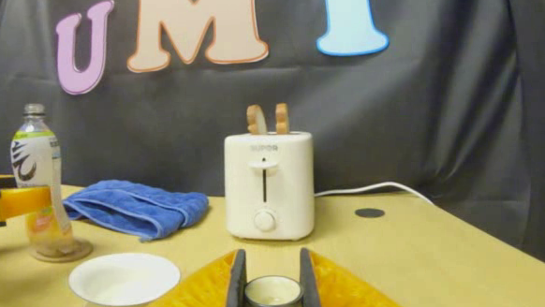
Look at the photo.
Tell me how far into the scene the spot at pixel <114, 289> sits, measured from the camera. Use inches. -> 7.3
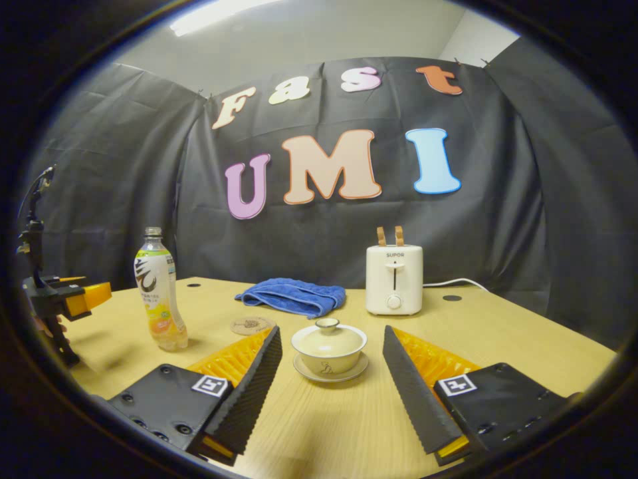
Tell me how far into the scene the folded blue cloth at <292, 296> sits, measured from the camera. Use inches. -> 21.4
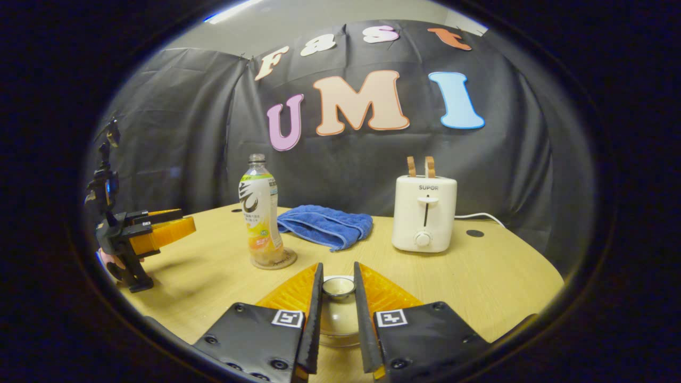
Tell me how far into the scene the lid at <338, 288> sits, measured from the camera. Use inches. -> 4.6
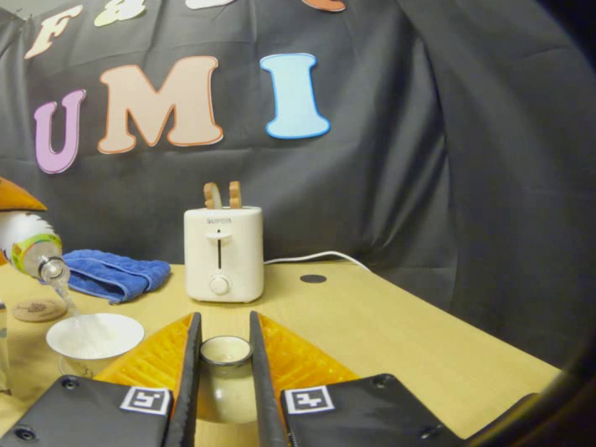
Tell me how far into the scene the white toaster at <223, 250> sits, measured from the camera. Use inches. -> 16.6
